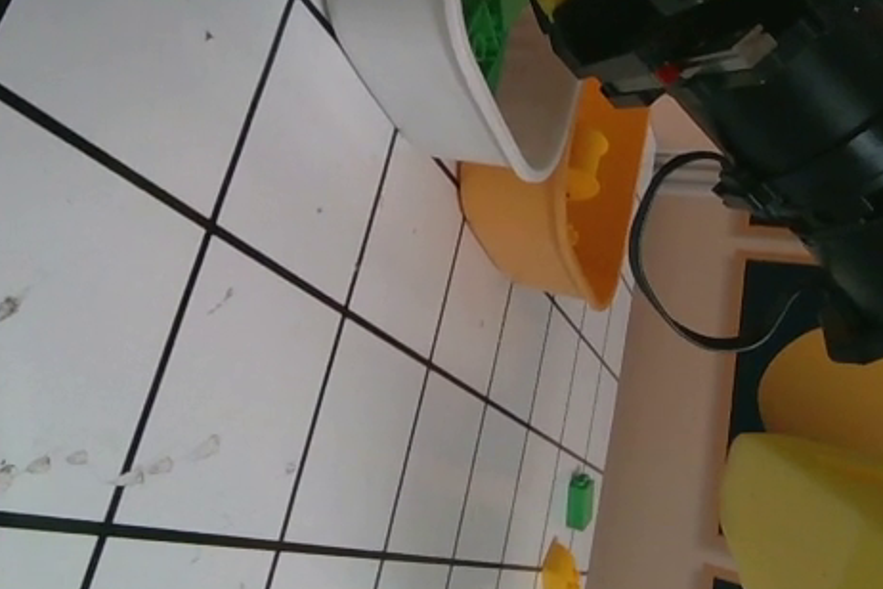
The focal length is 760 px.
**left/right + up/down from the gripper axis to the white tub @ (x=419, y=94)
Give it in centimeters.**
You'd move 3.1 centimetres right and 3.1 centimetres down.

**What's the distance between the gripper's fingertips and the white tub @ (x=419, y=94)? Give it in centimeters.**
I'd put it at 23.7 centimetres.

